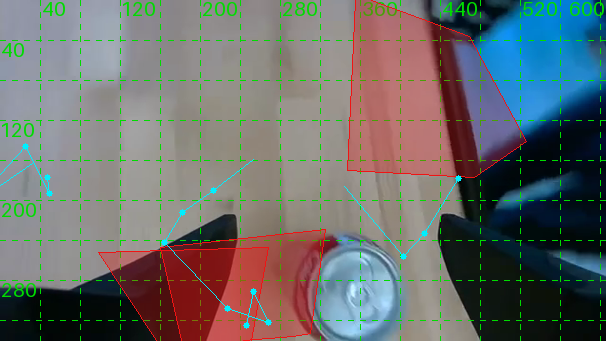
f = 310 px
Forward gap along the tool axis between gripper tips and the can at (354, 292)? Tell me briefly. Still 3.6 cm.
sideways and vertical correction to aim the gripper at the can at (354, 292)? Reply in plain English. Needs 1.6 cm to the right and 6.0 cm down to point at the can at (354, 292).
